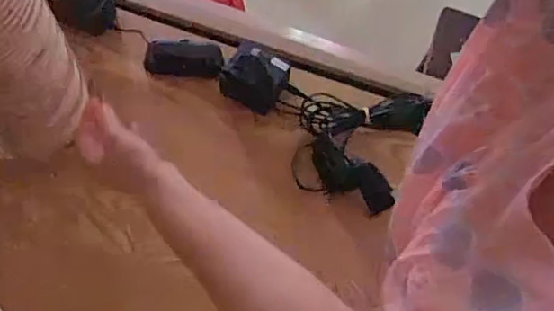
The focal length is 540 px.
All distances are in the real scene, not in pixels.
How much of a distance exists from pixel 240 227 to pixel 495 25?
0.269m

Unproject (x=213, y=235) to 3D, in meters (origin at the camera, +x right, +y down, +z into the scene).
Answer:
(-0.058, 0.074, 0.493)

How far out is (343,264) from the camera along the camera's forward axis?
2.170 feet

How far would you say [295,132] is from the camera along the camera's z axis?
0.725 meters

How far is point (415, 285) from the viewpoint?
35.3cm

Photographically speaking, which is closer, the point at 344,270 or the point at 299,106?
the point at 344,270

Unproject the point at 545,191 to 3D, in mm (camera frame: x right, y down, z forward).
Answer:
(130, 17, 259)

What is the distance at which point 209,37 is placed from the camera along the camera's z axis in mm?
784

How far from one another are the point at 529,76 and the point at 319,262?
397 mm

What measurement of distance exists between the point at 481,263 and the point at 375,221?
40.3 cm

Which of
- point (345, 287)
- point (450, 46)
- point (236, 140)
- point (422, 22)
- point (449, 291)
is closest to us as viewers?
point (449, 291)

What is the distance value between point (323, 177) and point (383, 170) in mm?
81

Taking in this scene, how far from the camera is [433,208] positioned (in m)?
0.385

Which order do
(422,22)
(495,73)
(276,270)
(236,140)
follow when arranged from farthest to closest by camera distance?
(422,22) > (236,140) > (276,270) > (495,73)

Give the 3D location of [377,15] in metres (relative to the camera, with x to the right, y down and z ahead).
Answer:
(0.309, -0.431, 1.652)

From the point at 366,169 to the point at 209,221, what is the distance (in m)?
0.285

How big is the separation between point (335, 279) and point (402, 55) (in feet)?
3.603

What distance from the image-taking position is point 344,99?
740 mm

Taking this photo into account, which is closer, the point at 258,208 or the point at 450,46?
the point at 258,208

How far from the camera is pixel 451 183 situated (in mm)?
375

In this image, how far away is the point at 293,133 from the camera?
0.725 meters

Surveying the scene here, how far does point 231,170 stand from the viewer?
0.706m
